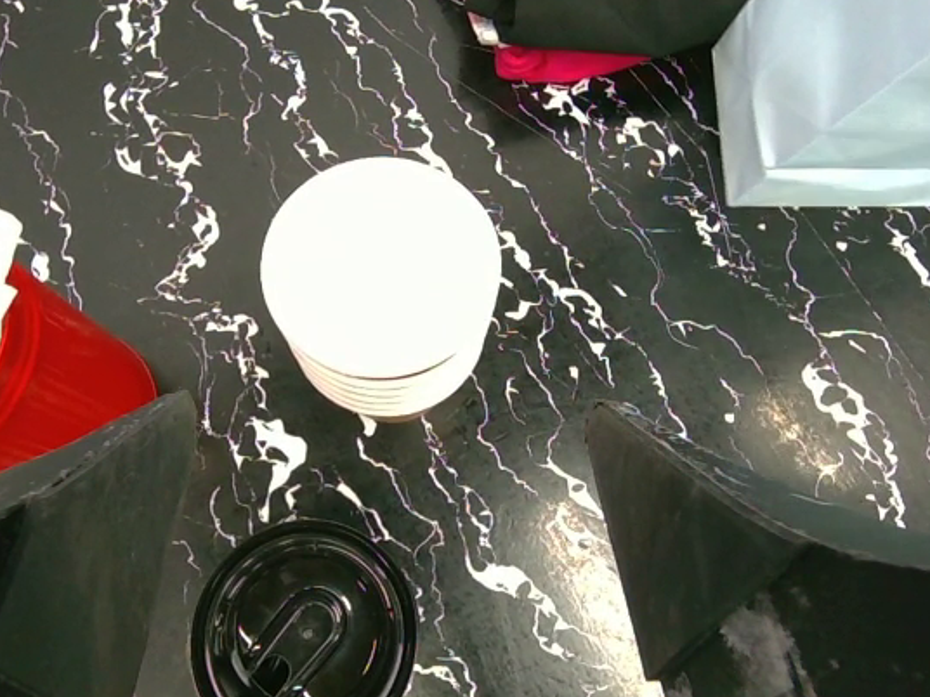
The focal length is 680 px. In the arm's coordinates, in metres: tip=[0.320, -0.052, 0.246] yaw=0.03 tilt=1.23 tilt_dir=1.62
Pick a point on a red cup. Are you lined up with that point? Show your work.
Red cup: pixel (63, 377)
Spot straight below the gripper: (412, 518)
Error right in the picture ≈ -0.147 m
Error up in the picture ≈ 0.045 m
Picture right, in the arm's axes = (cos(yaw), sin(yaw)) = (cos(0.03), sin(0.03)) = (1.000, 0.030)
Picture up, in the arm's axes = (-sin(yaw), cos(yaw)) = (-0.030, 1.000)
Move = error right * picture right + error up * picture up = -0.147 * (1.000, 0.030) + 0.045 * (-0.030, 1.000) = (-0.148, 0.041) m
Target = tip + move = (0.320, -0.052) + (-0.148, 0.041) = (0.172, -0.011) m
Length of the move = sqrt((-0.148)^2 + 0.041^2) = 0.154 m
Lined up (within 0.02 m)? 0.154 >= 0.02, so no
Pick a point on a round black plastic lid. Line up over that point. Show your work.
Round black plastic lid: pixel (306, 618)
Spot straight below the gripper: (412, 518)
Error right in the picture ≈ -0.043 m
Error up in the picture ≈ -0.049 m
Picture right, in the arm's axes = (cos(yaw), sin(yaw)) = (cos(0.03), sin(0.03)) = (1.000, 0.030)
Picture up, in the arm's axes = (-sin(yaw), cos(yaw)) = (-0.030, 1.000)
Move = error right * picture right + error up * picture up = -0.043 * (1.000, 0.030) + (-0.049) * (-0.030, 1.000) = (-0.042, -0.050) m
Target = tip + move = (0.320, -0.052) + (-0.042, -0.050) = (0.278, -0.102) m
Length of the move = sqrt((-0.042)^2 + (-0.050)^2) = 0.065 m
Lined up already (within 0.02 m)? 0.065 >= 0.02, so no
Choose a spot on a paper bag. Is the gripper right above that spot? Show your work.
Paper bag: pixel (835, 65)
Spot straight below the gripper: (412, 518)
Error right in the picture ≈ 0.202 m
Error up in the picture ≈ 0.199 m
Picture right, in the arm's axes = (cos(yaw), sin(yaw)) = (cos(0.03), sin(0.03)) = (1.000, 0.030)
Picture up, in the arm's axes = (-sin(yaw), cos(yaw)) = (-0.030, 1.000)
Move = error right * picture right + error up * picture up = 0.202 * (1.000, 0.030) + 0.199 * (-0.030, 1.000) = (0.196, 0.205) m
Target = tip + move = (0.320, -0.052) + (0.196, 0.205) = (0.516, 0.153) m
Length of the move = sqrt(0.196^2 + 0.205^2) = 0.284 m
Lined up (within 0.02 m)? 0.284 >= 0.02, so no
